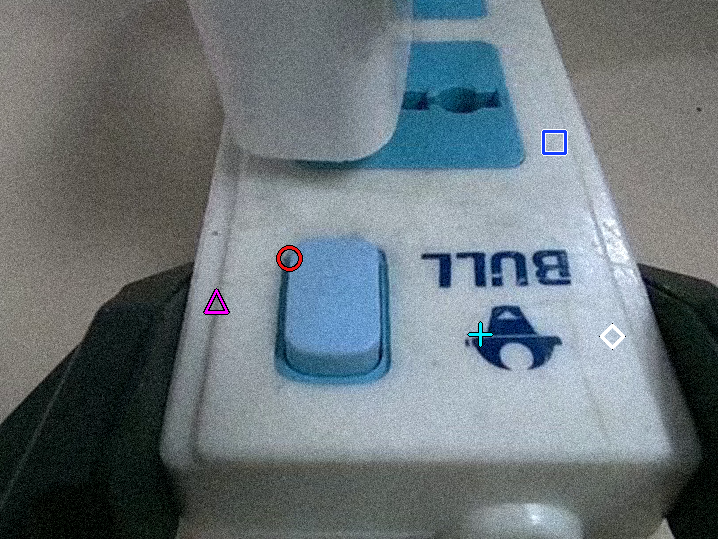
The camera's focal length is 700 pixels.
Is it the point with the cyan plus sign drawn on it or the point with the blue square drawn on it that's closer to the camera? the point with the cyan plus sign drawn on it
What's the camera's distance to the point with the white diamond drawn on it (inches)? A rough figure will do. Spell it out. three inches
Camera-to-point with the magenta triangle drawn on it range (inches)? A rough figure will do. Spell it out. three inches
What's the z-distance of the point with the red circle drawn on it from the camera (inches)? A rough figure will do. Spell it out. four inches
